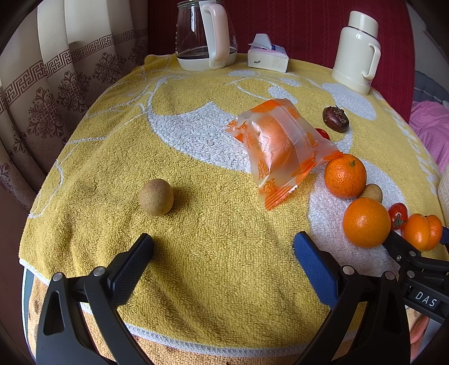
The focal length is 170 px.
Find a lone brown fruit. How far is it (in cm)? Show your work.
Position in the image: (156, 197)
Edge pixels: (156, 178), (156, 216)
Size in pixels = 216 − 178 = 38 px
Physical size ≈ 2.7 cm
Distance = focal length × physical size ÷ size in pixels = 170 × 2.7 ÷ 38 = 12.1 cm
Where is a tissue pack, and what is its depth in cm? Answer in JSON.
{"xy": [268, 57], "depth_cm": 30.3}
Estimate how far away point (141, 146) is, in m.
0.176
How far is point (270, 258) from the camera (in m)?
0.102
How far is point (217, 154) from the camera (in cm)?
16.3
